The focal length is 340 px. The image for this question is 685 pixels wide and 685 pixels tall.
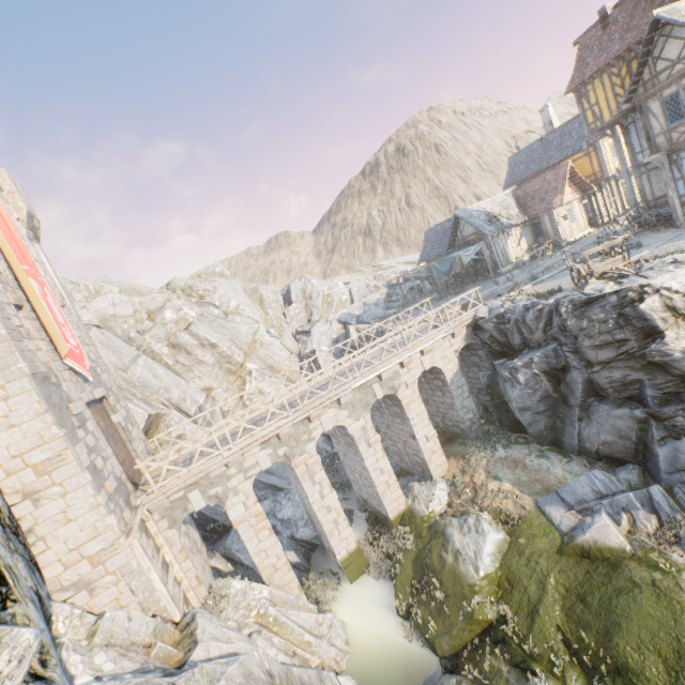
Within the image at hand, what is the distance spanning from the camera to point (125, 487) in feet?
39.3

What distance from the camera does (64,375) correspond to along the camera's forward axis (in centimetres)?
1162

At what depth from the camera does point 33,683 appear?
4.30m

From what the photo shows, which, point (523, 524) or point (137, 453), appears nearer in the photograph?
point (523, 524)

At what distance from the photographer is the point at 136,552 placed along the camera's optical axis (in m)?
10.1

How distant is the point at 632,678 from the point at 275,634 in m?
10.4

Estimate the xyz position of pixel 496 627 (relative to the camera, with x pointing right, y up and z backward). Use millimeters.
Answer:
(4838, -8985, -10789)

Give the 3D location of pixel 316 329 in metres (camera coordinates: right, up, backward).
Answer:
(-2.65, 1.35, -34.62)

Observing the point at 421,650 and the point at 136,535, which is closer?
the point at 136,535

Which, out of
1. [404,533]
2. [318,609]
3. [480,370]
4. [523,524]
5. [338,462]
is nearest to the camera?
[523,524]

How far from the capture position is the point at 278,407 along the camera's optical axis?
17000 millimetres

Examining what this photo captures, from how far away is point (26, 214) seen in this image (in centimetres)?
1522

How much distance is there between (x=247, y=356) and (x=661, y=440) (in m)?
27.2

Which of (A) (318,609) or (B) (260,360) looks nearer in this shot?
(A) (318,609)

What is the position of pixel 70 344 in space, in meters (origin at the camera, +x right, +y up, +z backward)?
(-10.18, -0.06, -12.80)

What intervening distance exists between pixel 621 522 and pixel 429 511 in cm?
715

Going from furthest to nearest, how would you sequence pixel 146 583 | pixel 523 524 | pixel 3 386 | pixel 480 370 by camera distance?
pixel 480 370 > pixel 523 524 > pixel 146 583 > pixel 3 386

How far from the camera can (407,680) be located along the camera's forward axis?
37.0ft

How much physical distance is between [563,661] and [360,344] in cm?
2233

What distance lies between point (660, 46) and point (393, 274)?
31.2m

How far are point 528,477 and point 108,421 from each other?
18.3 metres

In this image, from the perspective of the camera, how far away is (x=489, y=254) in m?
29.5

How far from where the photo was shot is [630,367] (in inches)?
501
